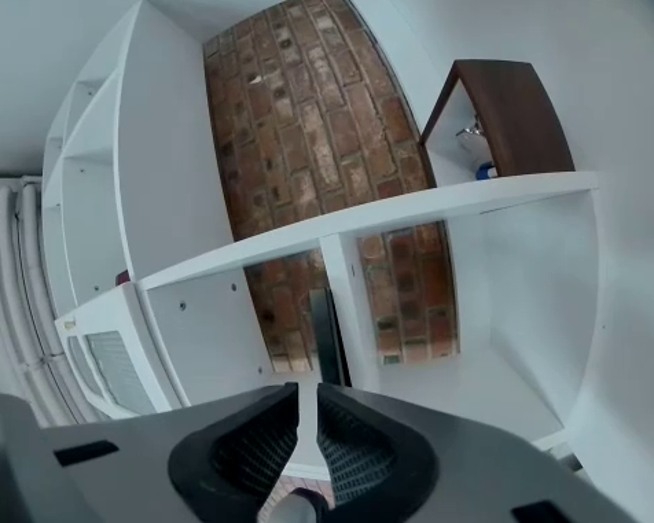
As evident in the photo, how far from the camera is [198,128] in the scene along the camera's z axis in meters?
0.371

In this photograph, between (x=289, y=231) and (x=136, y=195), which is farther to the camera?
(x=136, y=195)

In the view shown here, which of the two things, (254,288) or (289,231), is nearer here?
(289,231)

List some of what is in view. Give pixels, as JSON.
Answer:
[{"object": "brown box", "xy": [504, 117]}]

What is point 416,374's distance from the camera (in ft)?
1.081

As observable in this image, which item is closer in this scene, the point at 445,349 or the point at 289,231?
the point at 289,231

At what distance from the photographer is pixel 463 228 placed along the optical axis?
0.328m

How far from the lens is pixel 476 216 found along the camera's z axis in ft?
1.049

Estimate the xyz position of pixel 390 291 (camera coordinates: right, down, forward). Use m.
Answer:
(0.140, 0.064, 0.442)

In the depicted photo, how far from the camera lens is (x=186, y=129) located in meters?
0.334

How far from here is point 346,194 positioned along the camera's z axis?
1.438ft

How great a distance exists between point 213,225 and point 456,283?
0.469 metres

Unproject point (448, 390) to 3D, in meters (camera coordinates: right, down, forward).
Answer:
(0.193, 0.194, 0.265)

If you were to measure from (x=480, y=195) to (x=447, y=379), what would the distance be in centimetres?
30.5

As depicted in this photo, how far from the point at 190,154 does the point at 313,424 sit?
0.529m

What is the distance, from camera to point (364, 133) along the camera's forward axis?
417 millimetres

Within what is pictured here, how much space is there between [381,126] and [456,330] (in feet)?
1.560

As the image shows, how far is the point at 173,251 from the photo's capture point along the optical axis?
27.0cm
